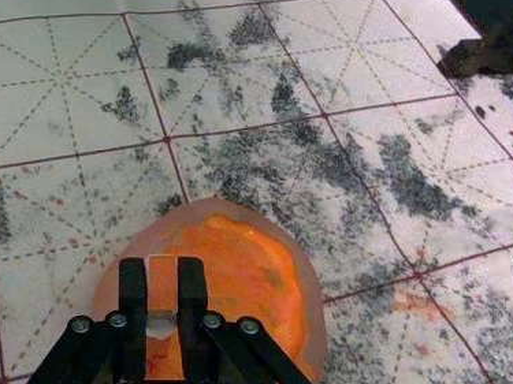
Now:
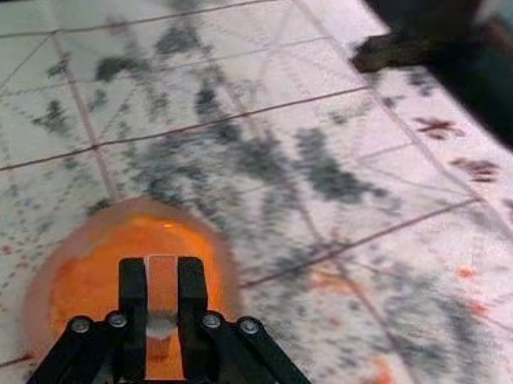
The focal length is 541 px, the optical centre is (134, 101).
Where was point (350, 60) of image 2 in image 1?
[439, 64]
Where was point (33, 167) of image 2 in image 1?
[102, 156]
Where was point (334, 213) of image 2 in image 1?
[420, 230]
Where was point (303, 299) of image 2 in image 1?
[387, 322]
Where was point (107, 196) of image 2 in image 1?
[178, 192]
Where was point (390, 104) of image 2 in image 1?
[482, 114]
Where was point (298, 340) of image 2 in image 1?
[381, 366]
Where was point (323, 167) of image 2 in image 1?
[408, 178]
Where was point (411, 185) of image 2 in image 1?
[505, 205]
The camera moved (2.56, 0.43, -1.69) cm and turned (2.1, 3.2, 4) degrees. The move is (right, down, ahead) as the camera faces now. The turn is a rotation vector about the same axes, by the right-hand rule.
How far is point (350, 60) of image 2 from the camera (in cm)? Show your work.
Same point in image 1: (439, 64)
Lens distortion: small
Corrected for the turn = (439, 64) rotated by (-2.1, -3.2, -4) degrees = (397, 65)
Parallax in x = 397 - 350 = 47 px
Pixels from centre = 397 - 134 = 263 px
Depth = (focal length × move right - pixels from centre × move ahead) / parallax = (541 × 2.56 - 263 × (-1.69)) / 47 = (1384.96 - (-444.47)) / 47 = 1829.43 / 47 = 38.9 cm
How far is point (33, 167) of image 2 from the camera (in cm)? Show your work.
Same point in image 1: (102, 156)
Lens distortion: small
Corrected for the turn = (102, 156) rotated by (-2.1, -3.2, -4) degrees = (76, 180)
Parallax in x = 76 - 33 = 43 px
Pixels from centre = 76 - 134 = -58 px
Depth = (focal length × move right - pixels from centre × move ahead) / parallax = (541 × 2.56 - (-58) × (-1.69)) / 43 = (1384.96 - 98.02) / 43 = 1286.94 / 43 = 29.9 cm
